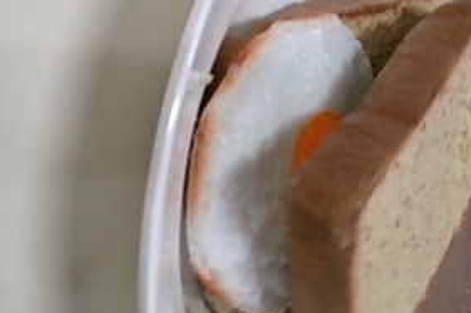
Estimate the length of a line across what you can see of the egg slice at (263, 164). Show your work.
Real size: about 8.6 cm
Endpoints: (214, 312), (313, 16)
Size in pixels = sqrt((313 - 214)^2 + (312 - 16)^2) = 312 px
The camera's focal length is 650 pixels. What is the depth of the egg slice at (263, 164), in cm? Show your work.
Depth = focal length * real size / size in pixels = 650 * 8.6 / 312 = 17.9 cm
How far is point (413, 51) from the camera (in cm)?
20.4
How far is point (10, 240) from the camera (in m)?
0.14
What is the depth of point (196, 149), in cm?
15.7
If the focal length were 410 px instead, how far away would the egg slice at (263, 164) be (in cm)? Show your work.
Depth = focal length * real size / size in pixels = 410 * 8.6 / 312 = 11.3 cm
